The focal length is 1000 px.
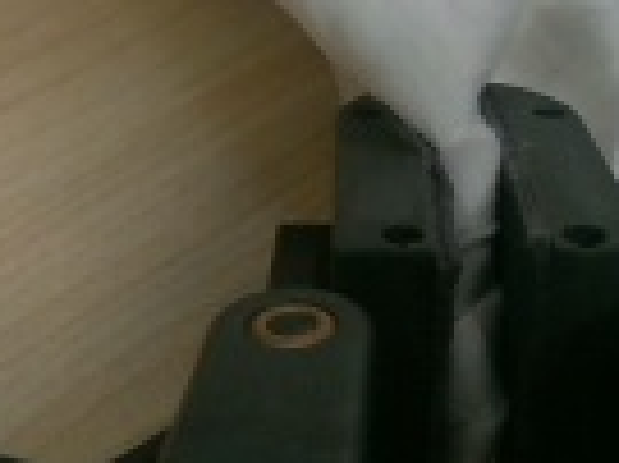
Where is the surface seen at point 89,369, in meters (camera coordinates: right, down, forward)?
(-0.028, 0.017, 0.130)

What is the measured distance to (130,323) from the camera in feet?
0.432

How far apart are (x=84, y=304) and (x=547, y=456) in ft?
0.229

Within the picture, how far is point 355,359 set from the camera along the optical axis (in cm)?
7.1

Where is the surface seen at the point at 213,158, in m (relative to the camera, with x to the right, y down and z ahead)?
(-0.013, -0.010, 0.139)

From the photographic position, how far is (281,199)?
0.455 ft

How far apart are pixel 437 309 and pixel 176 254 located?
2.35 inches

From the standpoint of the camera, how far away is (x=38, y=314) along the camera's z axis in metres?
0.132

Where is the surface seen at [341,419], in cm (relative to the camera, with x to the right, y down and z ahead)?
(0.2, 1.2, 6.5)

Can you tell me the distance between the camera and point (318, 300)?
77 mm

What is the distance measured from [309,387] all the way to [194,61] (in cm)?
8.5

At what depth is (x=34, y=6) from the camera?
5.72 inches

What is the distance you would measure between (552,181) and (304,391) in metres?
0.034

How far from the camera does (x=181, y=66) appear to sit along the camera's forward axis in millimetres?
143

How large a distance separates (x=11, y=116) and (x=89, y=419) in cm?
4.3

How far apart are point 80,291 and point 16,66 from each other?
0.114 ft

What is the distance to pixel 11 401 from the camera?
12.8 cm

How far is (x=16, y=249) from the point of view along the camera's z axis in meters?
0.134
